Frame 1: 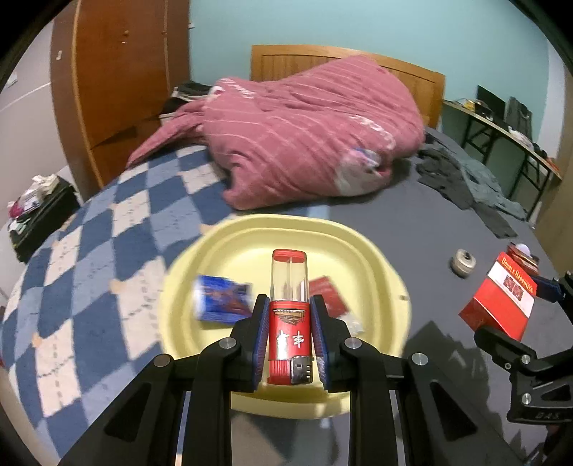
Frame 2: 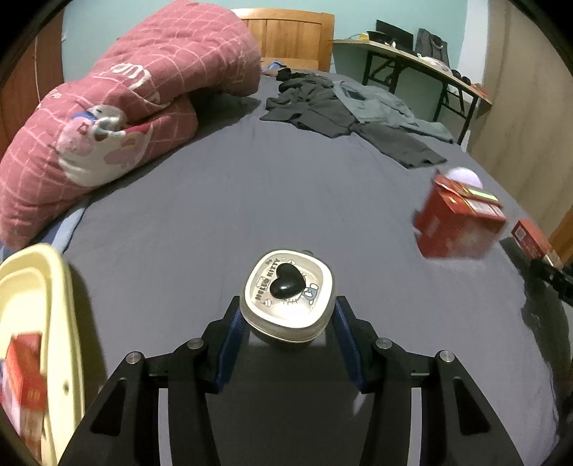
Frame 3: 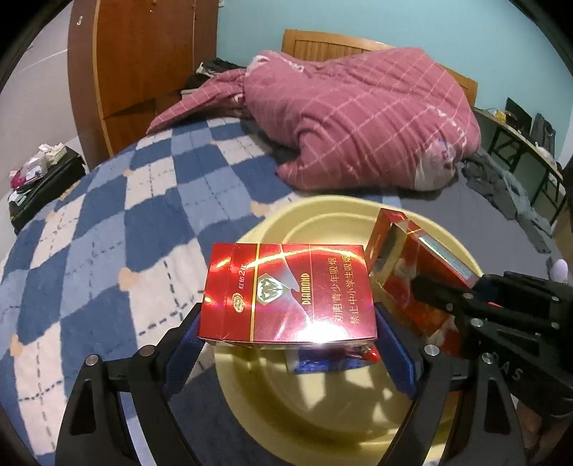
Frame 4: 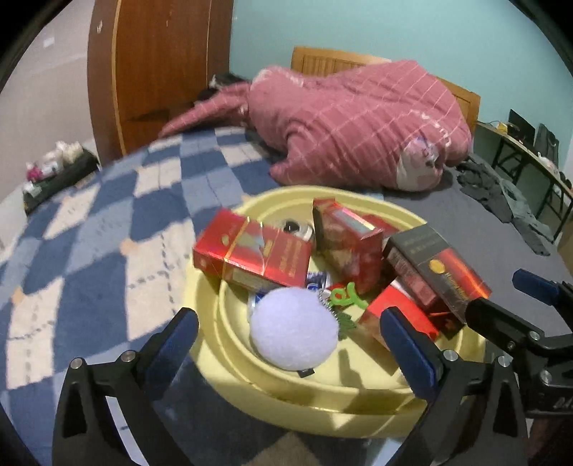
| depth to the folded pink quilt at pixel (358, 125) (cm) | 28 |
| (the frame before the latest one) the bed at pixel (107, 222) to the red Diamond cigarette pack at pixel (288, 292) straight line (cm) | 29 |
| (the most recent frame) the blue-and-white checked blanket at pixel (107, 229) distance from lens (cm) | 23 |
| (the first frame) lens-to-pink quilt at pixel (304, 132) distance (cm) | 34 |
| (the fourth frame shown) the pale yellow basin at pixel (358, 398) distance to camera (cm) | 11 |
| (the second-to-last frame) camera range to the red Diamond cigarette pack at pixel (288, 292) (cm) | 10 |
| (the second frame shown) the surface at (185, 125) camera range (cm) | 27 |
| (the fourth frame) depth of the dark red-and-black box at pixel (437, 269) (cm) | 13 |
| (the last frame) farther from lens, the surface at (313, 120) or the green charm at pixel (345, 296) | surface at (313, 120) |
